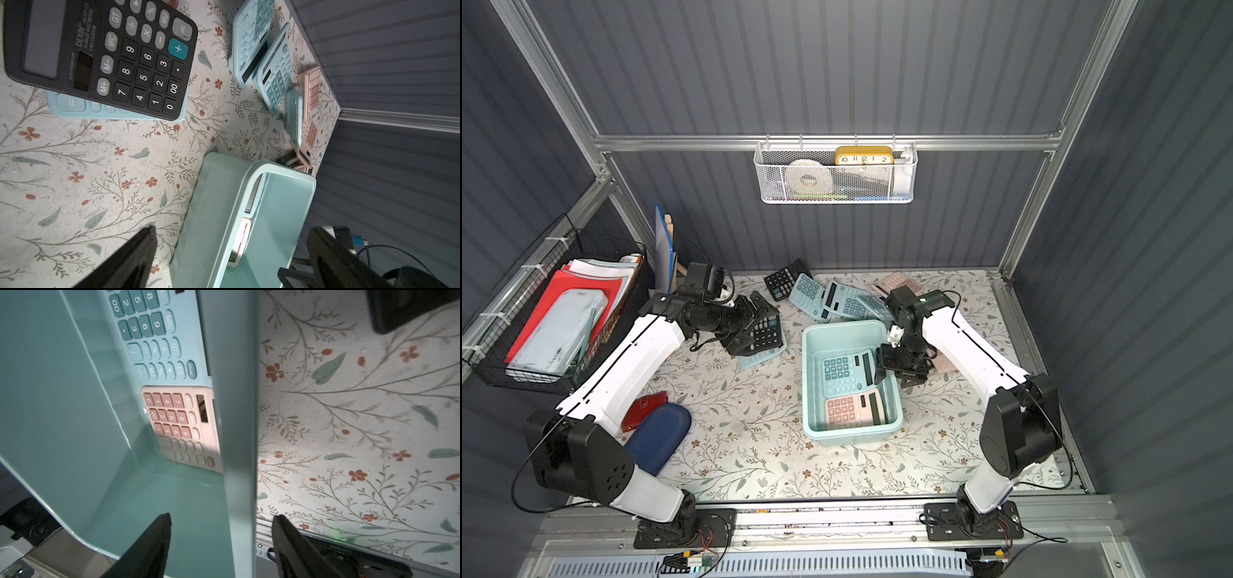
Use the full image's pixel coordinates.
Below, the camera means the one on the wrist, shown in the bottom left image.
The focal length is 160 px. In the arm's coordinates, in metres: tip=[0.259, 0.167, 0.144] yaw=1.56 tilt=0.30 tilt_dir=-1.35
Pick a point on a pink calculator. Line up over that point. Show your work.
Pink calculator: at (179, 424)
Spot straight below the gripper: (225, 518)
Gap right in the picture ≈ -0.106 m
Gap up in the picture ≈ -0.019 m, after correcting for the viewing angle (in raw pixels, the point is above the landing spot)
Picture right, in the arm's axes = (cos(yaw), sin(yaw)) = (cos(1.56), sin(1.56)) = (0.011, 1.000)
Picture up, in the arm's axes = (-sin(yaw), cos(yaw)) = (-1.000, 0.011)
Move = gap right · picture right + gap up · picture up = -0.106 · (0.011, 1.000) + (-0.019) · (-1.000, 0.011) = (0.018, -0.106) m
New position = tip + move = (0.259, 0.167) + (0.018, -0.106) = (0.277, 0.061) m
Length of the move = √(0.018² + (-0.106)²) = 0.108 m
Lined up before moving (within 0.02 m)? 0.108 ≥ 0.02, so no
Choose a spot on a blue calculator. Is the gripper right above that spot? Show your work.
Blue calculator: at (154, 334)
Spot straight below the gripper: (225, 518)
Gap right in the picture ≈ -0.121 m
Gap up in the picture ≈ 0.087 m
Picture right, in the arm's axes = (cos(yaw), sin(yaw)) = (cos(1.56), sin(1.56)) = (0.011, 1.000)
Picture up, in the arm's axes = (-sin(yaw), cos(yaw)) = (-1.000, 0.011)
Move = gap right · picture right + gap up · picture up = -0.121 · (0.011, 1.000) + 0.087 · (-1.000, 0.011) = (-0.088, -0.120) m
New position = tip + move = (0.259, 0.167) + (-0.088, -0.120) = (0.171, 0.047) m
Length of the move = √((-0.088)² + (-0.120)²) = 0.149 m
Lined up (within 0.02 m)? 0.149 ≥ 0.02, so no
